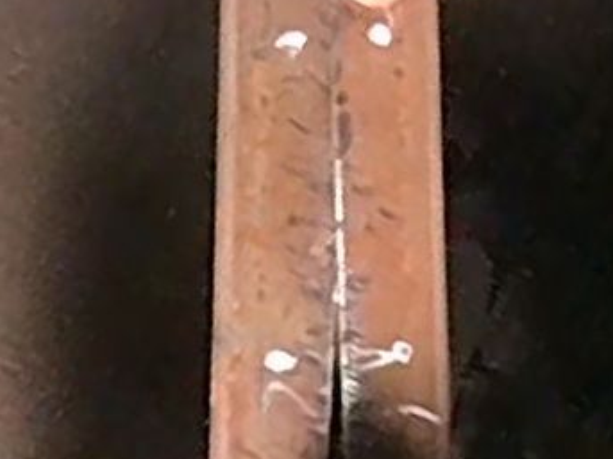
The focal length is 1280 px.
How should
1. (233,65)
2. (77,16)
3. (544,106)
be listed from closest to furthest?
(233,65)
(544,106)
(77,16)

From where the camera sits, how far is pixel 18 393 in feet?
2.573

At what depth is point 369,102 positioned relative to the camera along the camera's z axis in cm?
43.1

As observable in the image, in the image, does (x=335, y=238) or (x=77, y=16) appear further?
(x=77, y=16)

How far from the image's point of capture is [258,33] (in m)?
0.436

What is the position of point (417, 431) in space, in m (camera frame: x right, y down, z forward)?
(0.039, 0.070, 0.450)

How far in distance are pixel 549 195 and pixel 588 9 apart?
83 millimetres

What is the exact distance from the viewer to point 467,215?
0.569 m

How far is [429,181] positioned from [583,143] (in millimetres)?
141

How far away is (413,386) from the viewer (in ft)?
1.471

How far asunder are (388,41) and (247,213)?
7.6 centimetres

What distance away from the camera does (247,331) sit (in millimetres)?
447

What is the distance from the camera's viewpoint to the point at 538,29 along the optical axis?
54.9 centimetres

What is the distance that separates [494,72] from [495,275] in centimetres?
9.0

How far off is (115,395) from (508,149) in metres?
0.345

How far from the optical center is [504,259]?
563 millimetres

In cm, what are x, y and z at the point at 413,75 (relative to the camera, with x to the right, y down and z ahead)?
(3.6, -5.2, 42.9)

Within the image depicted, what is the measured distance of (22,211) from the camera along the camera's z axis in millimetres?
809

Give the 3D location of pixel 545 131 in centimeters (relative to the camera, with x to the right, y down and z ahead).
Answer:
(10.5, -4.3, 55.7)

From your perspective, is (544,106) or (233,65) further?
(544,106)

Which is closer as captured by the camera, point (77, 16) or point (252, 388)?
point (252, 388)

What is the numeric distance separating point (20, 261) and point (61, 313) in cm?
4.1

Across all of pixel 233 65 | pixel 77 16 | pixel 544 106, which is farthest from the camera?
pixel 77 16
